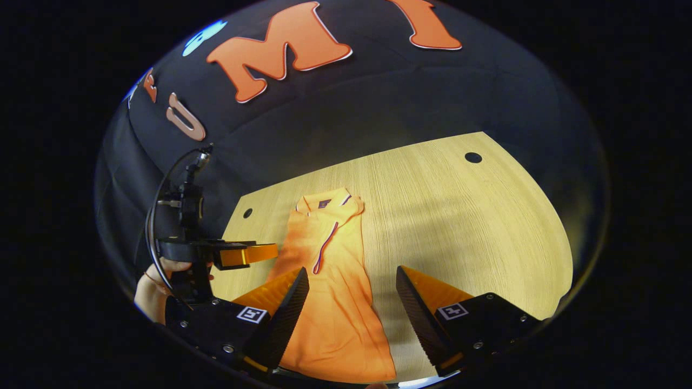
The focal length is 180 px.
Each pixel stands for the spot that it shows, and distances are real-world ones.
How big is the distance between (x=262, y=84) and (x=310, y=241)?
0.498 m

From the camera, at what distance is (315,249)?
37.0cm

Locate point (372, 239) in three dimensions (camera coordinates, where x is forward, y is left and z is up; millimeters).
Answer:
(354, -53, -96)

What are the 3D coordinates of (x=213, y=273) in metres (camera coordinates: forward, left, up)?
(0.432, 0.485, -0.308)

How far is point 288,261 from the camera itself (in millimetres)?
372

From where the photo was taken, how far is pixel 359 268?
1.012 ft

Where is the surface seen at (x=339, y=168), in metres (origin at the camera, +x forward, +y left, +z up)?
(0.602, 0.026, 0.121)

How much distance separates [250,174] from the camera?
0.641 metres

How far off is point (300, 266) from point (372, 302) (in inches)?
7.25

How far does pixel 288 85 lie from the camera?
0.350m

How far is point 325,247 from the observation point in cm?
37.0

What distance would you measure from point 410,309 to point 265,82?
575 mm

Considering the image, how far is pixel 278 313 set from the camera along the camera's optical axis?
0.075 m

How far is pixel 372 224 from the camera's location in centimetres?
38.3

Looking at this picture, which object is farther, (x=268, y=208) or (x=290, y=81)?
(x=268, y=208)

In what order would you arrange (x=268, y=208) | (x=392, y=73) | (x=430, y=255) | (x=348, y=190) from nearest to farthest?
(x=430, y=255) < (x=392, y=73) < (x=348, y=190) < (x=268, y=208)

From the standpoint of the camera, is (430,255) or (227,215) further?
(227,215)

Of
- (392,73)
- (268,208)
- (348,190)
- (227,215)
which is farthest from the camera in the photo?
(227,215)

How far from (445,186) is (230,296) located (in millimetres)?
691

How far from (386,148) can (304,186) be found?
327 millimetres

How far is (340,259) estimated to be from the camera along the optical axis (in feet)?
1.107

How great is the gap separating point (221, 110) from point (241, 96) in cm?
10.2

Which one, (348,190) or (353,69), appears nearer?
(353,69)
